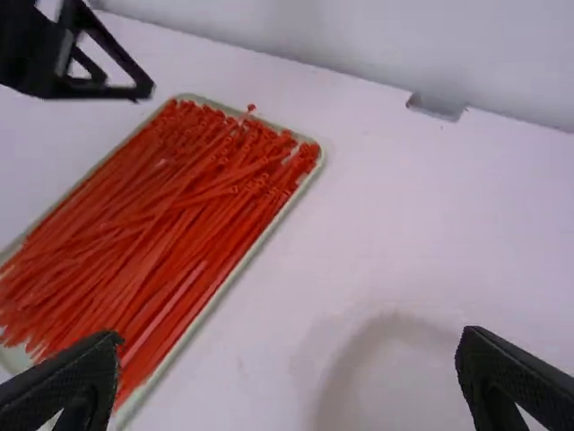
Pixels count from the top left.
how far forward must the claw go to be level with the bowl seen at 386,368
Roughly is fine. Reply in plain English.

Around 130 millimeters to go.

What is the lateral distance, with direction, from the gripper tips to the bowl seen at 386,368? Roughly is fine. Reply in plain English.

77 millimeters right.

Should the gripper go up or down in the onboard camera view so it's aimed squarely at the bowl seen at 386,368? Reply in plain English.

It has to go down to point at the bowl seen at 386,368.

